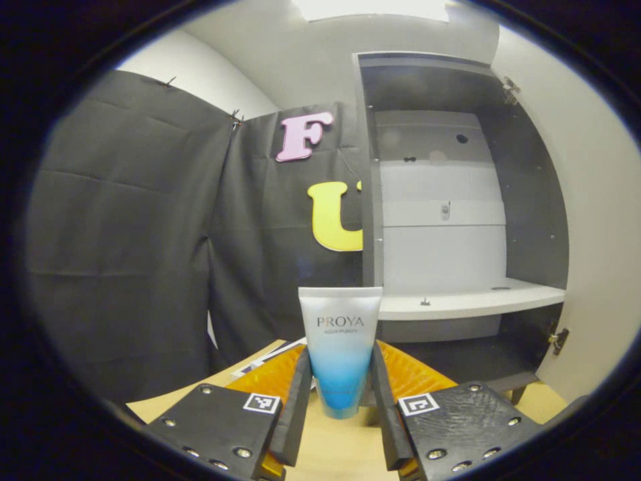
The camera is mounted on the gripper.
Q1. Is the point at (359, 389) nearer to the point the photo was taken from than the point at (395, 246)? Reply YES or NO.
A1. YES

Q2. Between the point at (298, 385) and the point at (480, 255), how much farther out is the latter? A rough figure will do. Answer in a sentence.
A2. Behind the point at (298, 385), at a greater camera distance, sits the point at (480, 255), by 40 cm.

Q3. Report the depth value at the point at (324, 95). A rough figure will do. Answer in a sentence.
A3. From the lens, the point at (324, 95) is about 216 cm away.

